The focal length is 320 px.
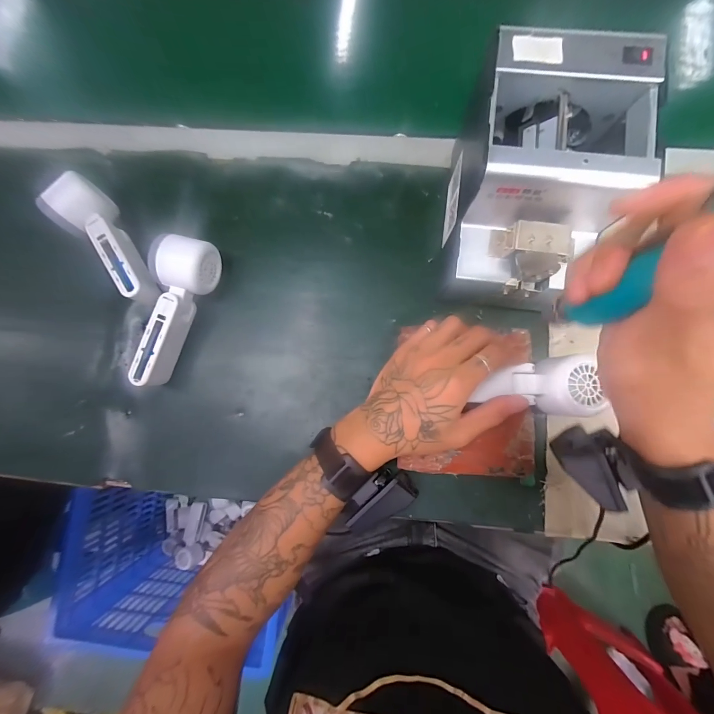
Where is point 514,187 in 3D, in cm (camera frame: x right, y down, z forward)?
(12.0, -12.9, 24.8)

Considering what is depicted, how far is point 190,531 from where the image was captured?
2.868ft

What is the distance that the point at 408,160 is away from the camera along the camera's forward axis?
1.255 ft

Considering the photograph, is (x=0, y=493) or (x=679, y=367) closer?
(x=679, y=367)

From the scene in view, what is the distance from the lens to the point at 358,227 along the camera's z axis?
15.20 inches

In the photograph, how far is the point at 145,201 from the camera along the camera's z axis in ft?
1.290

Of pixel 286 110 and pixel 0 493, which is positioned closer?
pixel 0 493

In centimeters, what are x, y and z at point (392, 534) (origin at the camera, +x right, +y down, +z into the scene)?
(5.2, 26.0, 47.6)

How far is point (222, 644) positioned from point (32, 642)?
113.5cm

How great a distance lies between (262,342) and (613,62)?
1.246 feet

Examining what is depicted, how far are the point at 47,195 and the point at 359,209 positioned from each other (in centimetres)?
33.0

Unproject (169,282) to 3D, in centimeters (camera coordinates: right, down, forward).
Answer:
(-20.2, -8.0, 34.9)

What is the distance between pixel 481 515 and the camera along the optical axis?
0.345 m

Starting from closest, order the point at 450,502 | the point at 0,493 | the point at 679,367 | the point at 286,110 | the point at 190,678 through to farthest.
the point at 679,367, the point at 190,678, the point at 450,502, the point at 0,493, the point at 286,110

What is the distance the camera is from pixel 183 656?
0.822 feet

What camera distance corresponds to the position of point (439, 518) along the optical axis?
345 mm

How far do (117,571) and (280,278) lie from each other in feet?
2.867

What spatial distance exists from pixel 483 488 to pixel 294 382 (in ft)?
0.777

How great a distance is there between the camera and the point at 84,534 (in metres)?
0.671

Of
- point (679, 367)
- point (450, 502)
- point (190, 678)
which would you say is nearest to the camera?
point (679, 367)

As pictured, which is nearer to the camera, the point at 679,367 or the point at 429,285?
the point at 679,367

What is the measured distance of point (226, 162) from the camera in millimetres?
395

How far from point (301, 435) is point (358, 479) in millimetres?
106
